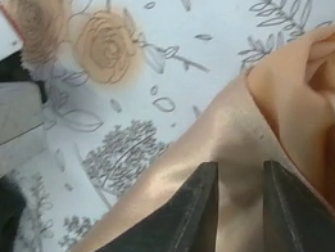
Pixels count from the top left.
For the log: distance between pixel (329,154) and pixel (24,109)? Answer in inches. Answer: Looks like 3.9 in.
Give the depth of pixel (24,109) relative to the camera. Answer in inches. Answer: 6.7 in or so.
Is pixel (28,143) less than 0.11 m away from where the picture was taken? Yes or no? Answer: no
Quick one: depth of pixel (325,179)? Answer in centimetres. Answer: Its depth is about 13.0 cm.
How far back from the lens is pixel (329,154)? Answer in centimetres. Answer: Pixel (329,154) sits about 12.7 cm away.
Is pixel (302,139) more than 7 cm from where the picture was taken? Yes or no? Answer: yes
